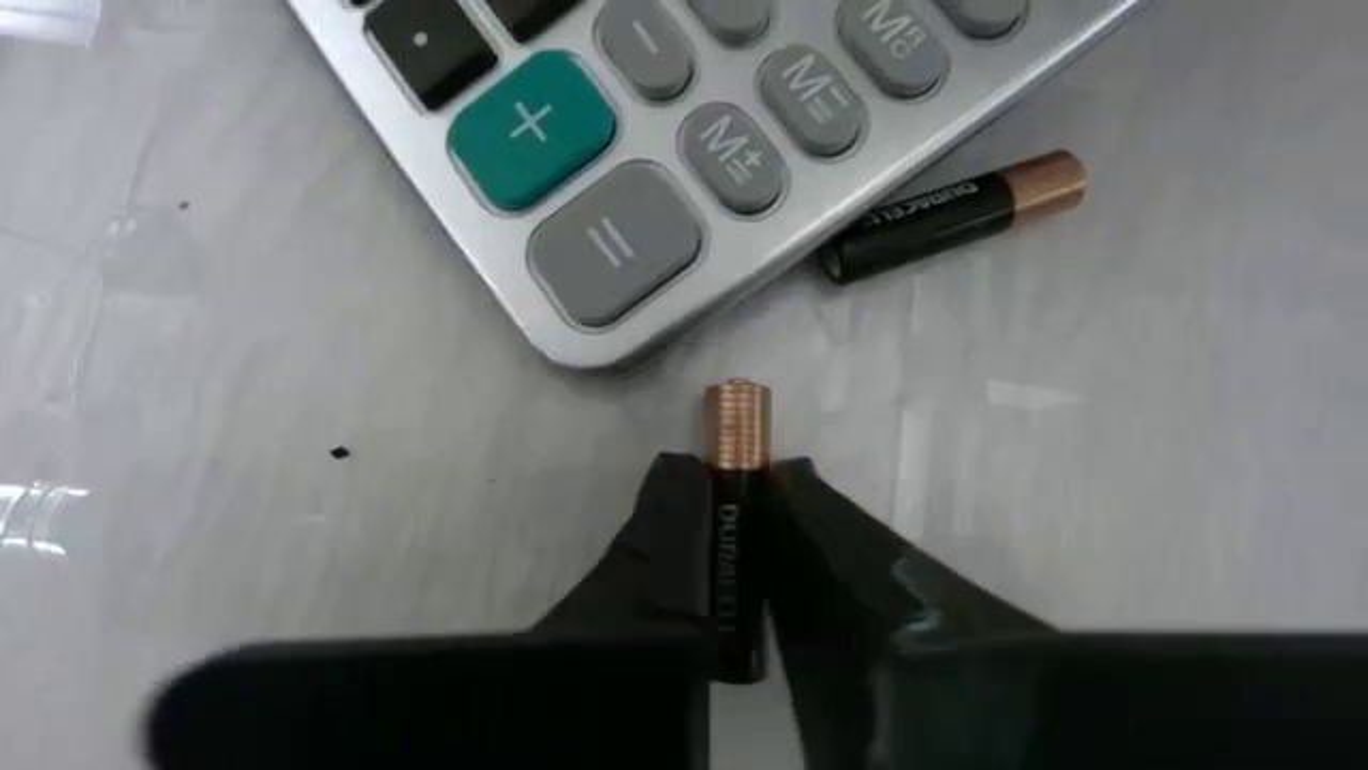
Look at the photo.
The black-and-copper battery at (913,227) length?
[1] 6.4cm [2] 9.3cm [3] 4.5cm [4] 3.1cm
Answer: 3
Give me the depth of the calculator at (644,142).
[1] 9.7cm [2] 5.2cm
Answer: 1
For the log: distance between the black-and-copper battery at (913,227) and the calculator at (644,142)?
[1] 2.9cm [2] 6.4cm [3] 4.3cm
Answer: 3
